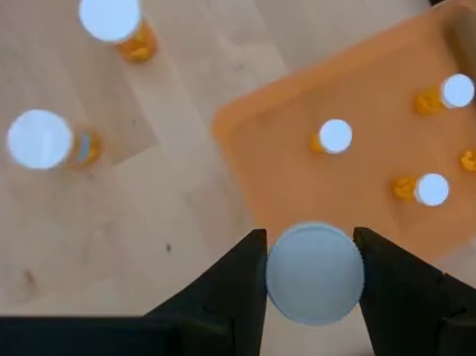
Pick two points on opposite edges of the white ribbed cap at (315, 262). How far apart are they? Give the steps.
Actual size ≈ 2.6 cm
Edge pixels: (315, 222), (315, 324)
Size in pixels = 324 - 222 = 102 px
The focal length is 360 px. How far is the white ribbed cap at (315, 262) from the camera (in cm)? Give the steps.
Depth = focal length * actual size / size in pixels = 360 * 2.6 / 102 = 9.2 cm
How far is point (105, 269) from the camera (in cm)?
33.6
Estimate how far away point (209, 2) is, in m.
0.339
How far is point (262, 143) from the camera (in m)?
0.345
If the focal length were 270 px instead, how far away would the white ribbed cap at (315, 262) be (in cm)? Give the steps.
Depth = focal length * actual size / size in pixels = 270 * 2.6 / 102 = 6.9 cm
